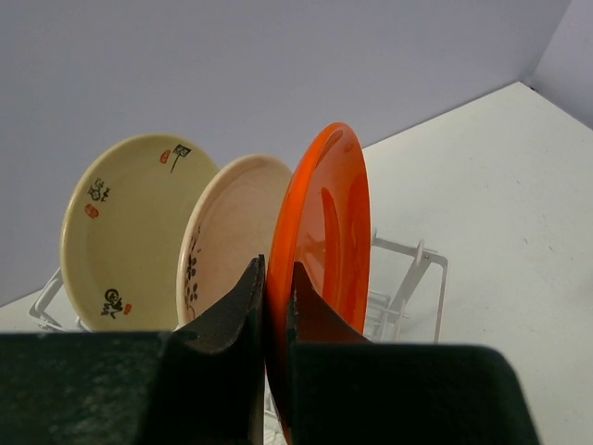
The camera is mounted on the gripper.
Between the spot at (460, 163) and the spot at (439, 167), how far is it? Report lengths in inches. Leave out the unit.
1.6
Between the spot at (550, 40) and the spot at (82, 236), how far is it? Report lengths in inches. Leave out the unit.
35.9
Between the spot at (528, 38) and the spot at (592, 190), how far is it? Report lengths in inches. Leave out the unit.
12.4
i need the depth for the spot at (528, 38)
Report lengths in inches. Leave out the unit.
27.2
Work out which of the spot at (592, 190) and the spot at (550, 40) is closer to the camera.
spot at (592, 190)
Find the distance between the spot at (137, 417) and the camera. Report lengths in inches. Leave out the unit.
1.2
